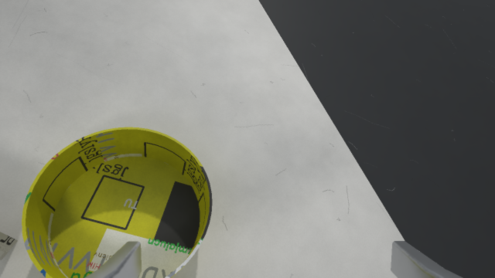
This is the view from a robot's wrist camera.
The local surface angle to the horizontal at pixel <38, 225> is 88 deg.
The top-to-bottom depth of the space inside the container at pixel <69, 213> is 3 centimeters.
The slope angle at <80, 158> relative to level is 89 deg.
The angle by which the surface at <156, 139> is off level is 89 deg.
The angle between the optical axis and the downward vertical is 34 deg.
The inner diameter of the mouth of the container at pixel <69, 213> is 8 centimeters.
